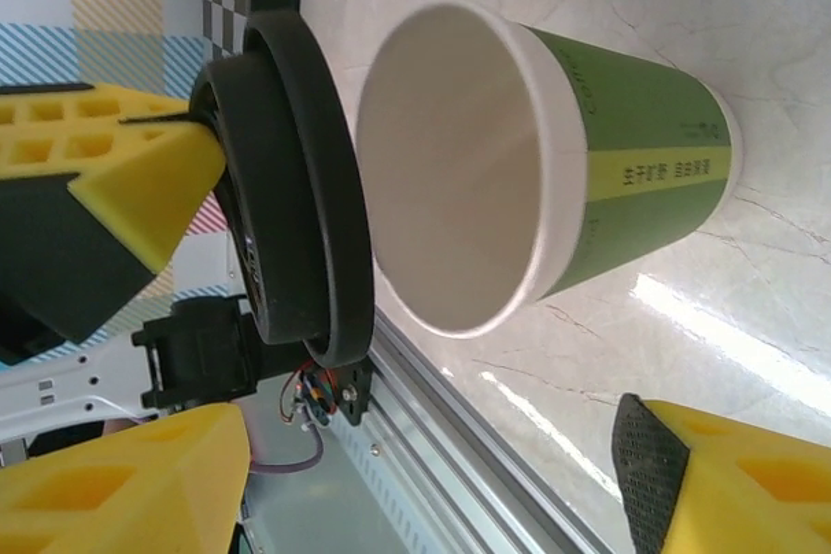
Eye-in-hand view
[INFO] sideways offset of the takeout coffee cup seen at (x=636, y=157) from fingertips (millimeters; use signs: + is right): 50
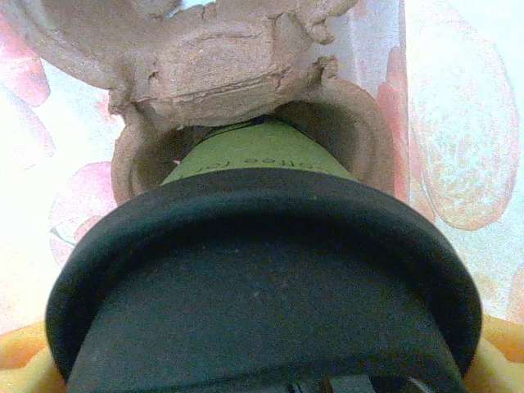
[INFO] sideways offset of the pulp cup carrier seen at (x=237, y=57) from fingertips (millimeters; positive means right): -8
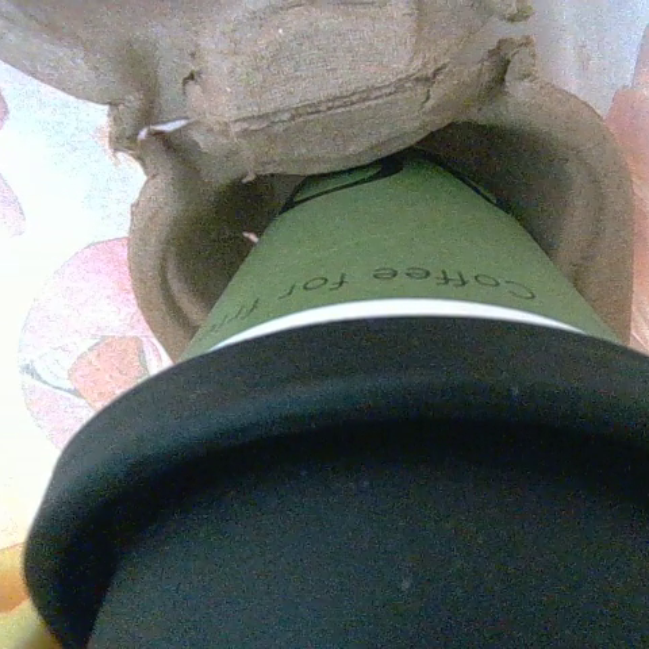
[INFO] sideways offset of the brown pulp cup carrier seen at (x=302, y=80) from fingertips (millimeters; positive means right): -21
